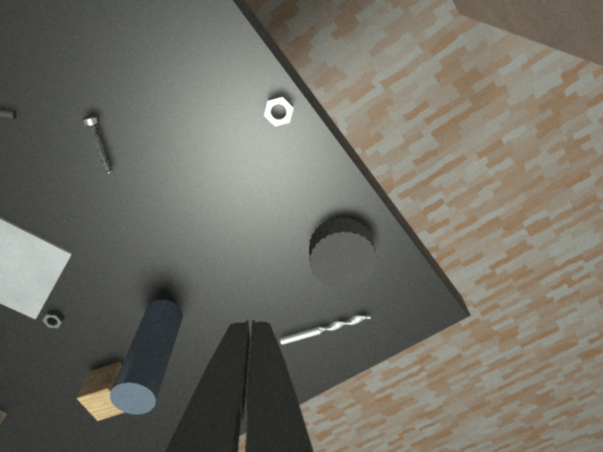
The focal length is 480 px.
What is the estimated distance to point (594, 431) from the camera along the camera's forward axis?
1.72m

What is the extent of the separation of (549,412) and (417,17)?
55.36 inches

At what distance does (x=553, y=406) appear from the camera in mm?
1649

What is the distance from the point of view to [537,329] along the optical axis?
1478 millimetres

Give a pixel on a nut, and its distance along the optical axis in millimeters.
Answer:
[275, 118], 301 millimeters

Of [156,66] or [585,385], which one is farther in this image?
[585,385]

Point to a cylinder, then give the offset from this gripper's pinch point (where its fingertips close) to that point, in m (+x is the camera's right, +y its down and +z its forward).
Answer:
[147,359], offset (-0.091, 0.064, 0.205)

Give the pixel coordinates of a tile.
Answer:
(27, 268)

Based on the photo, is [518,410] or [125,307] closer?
[125,307]

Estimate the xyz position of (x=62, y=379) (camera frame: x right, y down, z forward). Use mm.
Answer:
(-209, 135, 421)

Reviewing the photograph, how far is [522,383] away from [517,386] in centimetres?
1.8

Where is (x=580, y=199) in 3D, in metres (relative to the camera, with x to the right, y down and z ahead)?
(0.733, -0.070, 1.259)

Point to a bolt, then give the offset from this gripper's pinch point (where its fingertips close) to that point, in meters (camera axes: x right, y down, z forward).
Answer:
(98,140), offset (-0.117, -0.080, 0.188)

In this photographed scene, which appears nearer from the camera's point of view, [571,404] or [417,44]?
[417,44]

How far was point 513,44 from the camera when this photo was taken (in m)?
1.07

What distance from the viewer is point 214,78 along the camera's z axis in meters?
0.29

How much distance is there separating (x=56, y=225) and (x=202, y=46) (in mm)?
169

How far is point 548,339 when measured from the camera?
149.9 centimetres

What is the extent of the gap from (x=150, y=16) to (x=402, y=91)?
0.92 metres

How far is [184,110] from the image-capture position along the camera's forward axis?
0.998 feet

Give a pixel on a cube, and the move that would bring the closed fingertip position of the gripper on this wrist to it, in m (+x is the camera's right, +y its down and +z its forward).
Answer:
(100, 392), offset (-0.149, 0.108, 0.267)

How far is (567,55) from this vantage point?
3.545 ft
